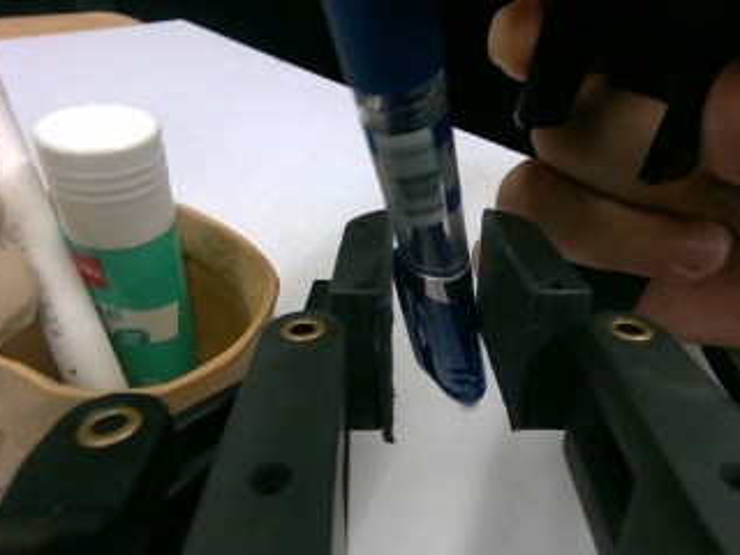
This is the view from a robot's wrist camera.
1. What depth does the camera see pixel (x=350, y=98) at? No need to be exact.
47 centimeters
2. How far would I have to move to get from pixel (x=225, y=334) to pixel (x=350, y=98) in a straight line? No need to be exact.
36 centimeters
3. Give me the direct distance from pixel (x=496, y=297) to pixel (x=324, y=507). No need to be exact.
6 centimeters
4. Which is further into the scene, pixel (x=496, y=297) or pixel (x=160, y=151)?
pixel (x=160, y=151)
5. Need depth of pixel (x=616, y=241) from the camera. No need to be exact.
12 centimeters
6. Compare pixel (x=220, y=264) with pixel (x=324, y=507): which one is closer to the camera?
pixel (x=324, y=507)
